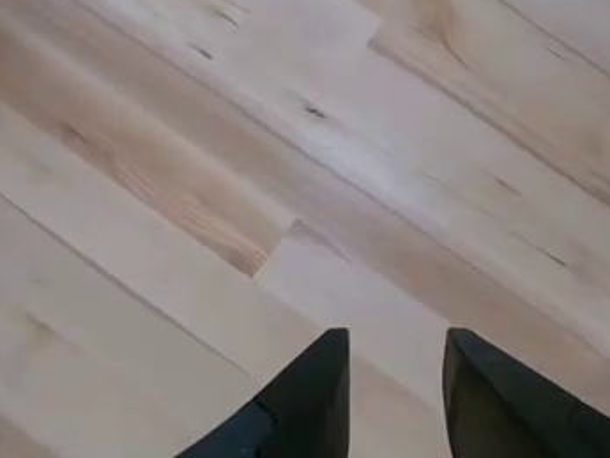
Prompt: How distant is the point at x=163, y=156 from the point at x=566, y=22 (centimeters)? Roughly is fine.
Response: 26 centimetres

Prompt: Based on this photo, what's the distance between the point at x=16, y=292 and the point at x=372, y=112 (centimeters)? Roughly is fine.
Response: 23 centimetres

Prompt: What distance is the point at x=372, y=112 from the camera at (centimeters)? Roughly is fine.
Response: 34 centimetres

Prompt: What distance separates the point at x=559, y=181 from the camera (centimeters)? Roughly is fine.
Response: 33 centimetres

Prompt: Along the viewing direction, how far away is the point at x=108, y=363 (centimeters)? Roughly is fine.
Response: 33 centimetres

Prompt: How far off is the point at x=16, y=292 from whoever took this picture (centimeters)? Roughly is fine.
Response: 33 centimetres

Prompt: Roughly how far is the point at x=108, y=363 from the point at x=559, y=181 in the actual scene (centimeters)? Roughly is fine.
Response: 28 centimetres

